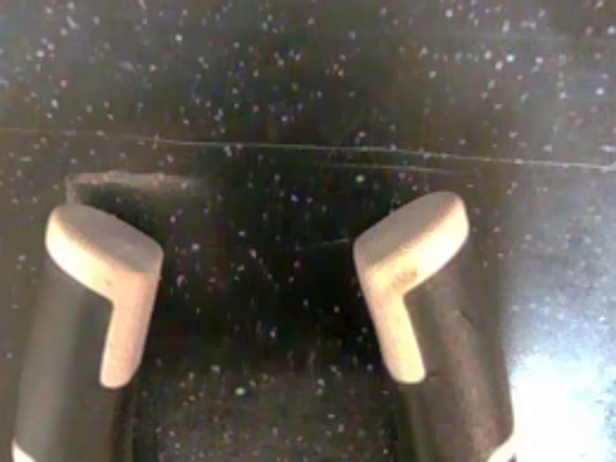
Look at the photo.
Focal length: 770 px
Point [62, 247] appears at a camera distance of 3.1 in.
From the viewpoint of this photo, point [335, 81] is 3.5 in away.
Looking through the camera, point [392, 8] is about 3.4 in away.
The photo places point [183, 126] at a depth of 3.5 in.
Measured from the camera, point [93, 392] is 3.1 in away.
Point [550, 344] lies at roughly 3.8 in from the camera.
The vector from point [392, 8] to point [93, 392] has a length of 2.1 in.
